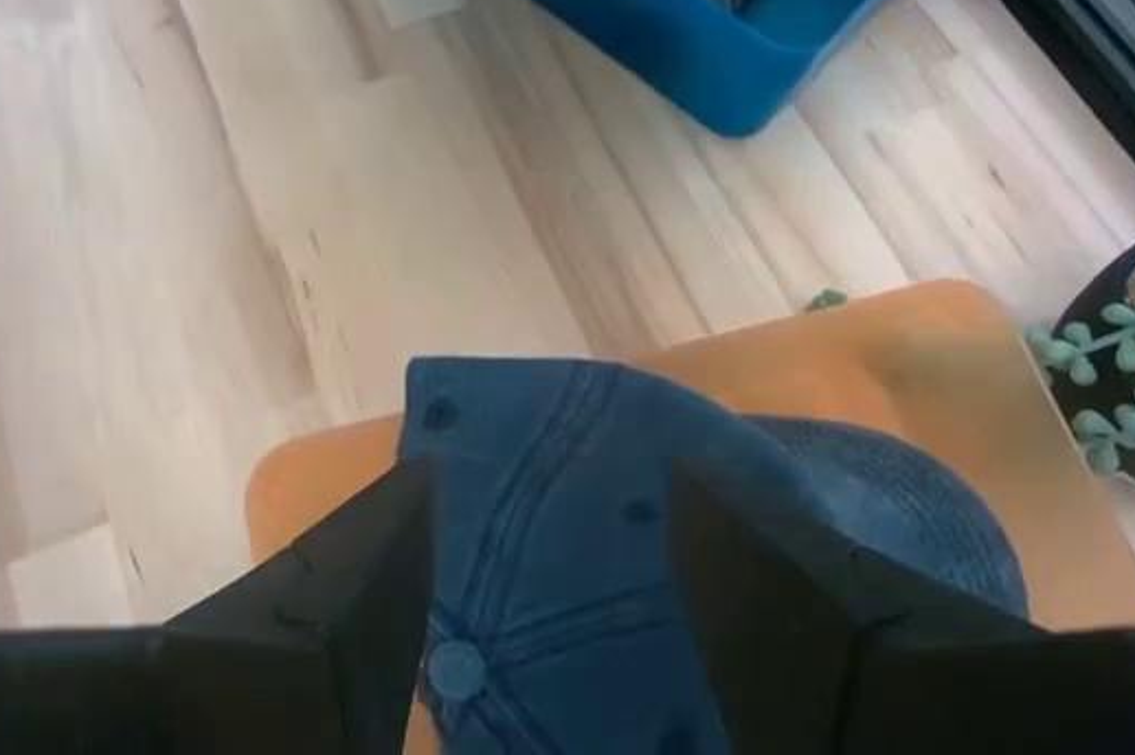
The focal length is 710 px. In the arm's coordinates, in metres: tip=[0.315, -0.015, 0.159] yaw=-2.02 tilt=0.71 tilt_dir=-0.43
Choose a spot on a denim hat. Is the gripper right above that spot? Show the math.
Denim hat: pixel (523, 543)
Spot straight below the gripper: (540, 549)
Gap right in the picture ≈ -0.004 m
Gap up in the picture ≈ 0.001 m
Picture right, in the arm's axes = (cos(yaw), sin(yaw)) = (cos(-2.02), sin(-2.02)) = (-0.434, -0.901)
Picture up, in the arm's axes = (-sin(yaw), cos(yaw)) = (0.901, -0.434)
Move = gap right × picture right + gap up × picture up = -0.004 × (-0.434, -0.901) + 0.001 × (0.901, -0.434) = (0.003, 0.003) m
Target = tip + move = (0.315, -0.015) + (0.003, 0.003) = (0.318, -0.012) m
Distance to move = √(0.003² + 0.003²) = 0.004 m
Lined up (within 0.02 m)? 0.004 < 0.02, so yes
